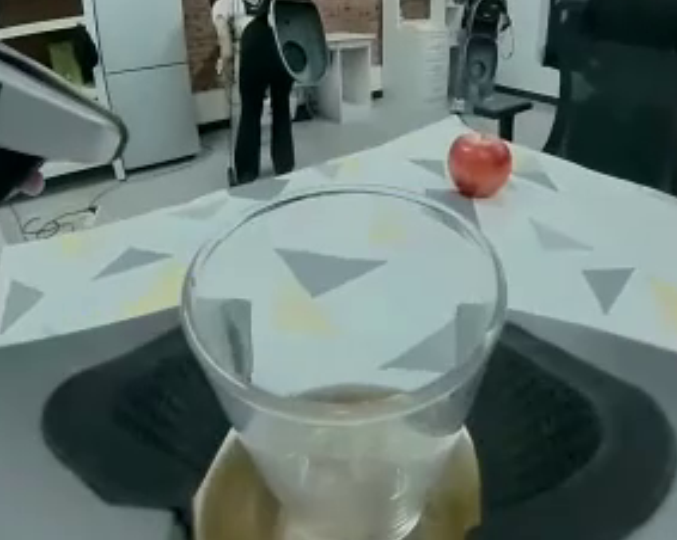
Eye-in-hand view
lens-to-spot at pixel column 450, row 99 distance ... 3.35 m
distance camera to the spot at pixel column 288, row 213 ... 0.09 m
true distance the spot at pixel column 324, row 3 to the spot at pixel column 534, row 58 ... 2.30 m
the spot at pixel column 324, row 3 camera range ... 2.71 m
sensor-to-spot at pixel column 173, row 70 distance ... 1.92 m
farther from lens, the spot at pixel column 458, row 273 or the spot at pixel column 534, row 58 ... The spot at pixel column 534, row 58
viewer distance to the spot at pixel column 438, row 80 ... 3.12 m
